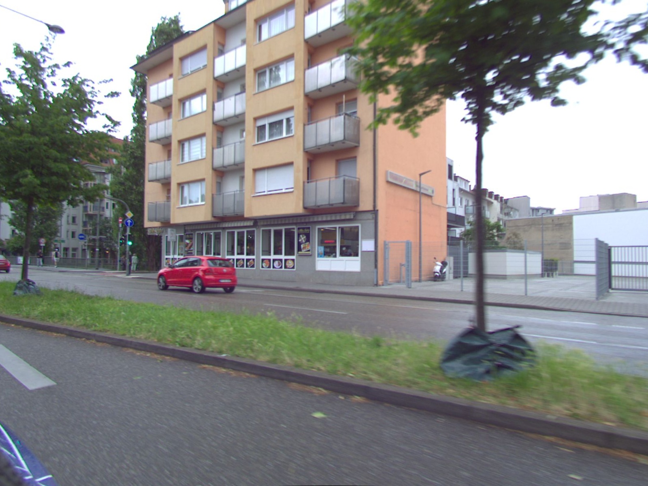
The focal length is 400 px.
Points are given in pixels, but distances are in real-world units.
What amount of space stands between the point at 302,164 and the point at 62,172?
12129mm

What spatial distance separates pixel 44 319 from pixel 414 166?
19180 millimetres

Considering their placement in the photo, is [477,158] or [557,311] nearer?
[477,158]

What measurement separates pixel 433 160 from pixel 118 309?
2076 cm

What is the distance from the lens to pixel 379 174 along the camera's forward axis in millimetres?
19496

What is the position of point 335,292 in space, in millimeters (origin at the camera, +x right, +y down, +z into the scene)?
(535, 2112, 17752)

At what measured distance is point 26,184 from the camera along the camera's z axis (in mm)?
10185

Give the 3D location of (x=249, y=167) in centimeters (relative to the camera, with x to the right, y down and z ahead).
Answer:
(-430, -425, 2357)

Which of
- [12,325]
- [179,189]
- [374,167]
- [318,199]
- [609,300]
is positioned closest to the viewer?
[12,325]

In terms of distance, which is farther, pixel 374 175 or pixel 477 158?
pixel 374 175

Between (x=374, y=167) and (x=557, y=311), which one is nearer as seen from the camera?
(x=557, y=311)

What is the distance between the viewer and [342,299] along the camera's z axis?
15.4m

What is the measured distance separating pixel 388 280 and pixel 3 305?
14.7 metres

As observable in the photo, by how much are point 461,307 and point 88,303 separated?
1074cm

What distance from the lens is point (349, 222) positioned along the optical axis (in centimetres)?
2036

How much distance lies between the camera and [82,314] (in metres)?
8.18

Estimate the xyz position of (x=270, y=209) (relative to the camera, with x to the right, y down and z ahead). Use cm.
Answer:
(-292, -180, 2239)

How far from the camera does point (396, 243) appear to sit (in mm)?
19067

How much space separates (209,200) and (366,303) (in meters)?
15.5

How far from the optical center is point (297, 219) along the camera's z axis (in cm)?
2225

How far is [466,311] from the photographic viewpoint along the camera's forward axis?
11.8 metres

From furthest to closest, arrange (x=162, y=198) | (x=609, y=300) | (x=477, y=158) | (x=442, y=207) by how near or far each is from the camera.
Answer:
(x=162, y=198)
(x=442, y=207)
(x=609, y=300)
(x=477, y=158)

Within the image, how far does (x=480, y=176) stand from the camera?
4.24 metres
